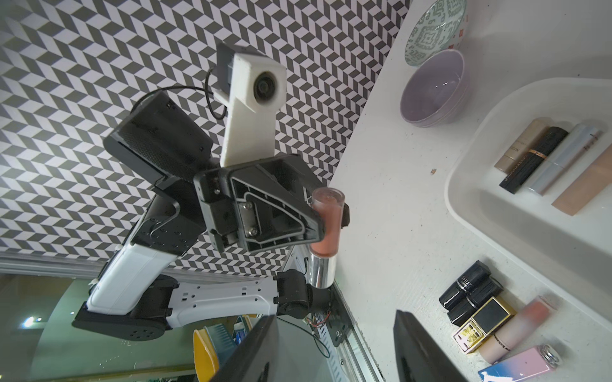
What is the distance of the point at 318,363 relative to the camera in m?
0.487

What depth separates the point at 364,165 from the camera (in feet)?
1.733

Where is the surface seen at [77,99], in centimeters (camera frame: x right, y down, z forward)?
(-48.6, -18.6, 43.0)

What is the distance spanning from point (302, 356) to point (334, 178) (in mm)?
447

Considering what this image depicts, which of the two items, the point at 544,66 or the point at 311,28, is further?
the point at 311,28

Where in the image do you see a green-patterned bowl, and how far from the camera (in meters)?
[434,30], 0.414 meters

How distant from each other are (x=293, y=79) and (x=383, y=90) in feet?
0.772

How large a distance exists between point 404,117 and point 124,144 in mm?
389

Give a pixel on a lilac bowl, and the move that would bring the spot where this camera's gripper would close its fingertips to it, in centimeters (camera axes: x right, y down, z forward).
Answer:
(434,92), offset (20.8, -23.5, 30.1)

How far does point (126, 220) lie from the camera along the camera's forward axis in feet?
1.823

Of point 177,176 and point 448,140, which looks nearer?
point 177,176

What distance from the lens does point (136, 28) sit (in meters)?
0.416

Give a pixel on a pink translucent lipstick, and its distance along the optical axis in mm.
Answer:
[326, 224], 144 mm

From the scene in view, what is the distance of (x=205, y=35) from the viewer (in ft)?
1.505

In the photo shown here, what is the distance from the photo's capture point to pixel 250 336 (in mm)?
78

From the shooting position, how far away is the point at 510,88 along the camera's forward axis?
30.1 cm

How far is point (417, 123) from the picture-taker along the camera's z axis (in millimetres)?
352

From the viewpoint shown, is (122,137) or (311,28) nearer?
(122,137)

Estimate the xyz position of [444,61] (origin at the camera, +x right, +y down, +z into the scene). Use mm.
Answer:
(205, -212, 352)

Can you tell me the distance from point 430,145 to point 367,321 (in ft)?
1.074
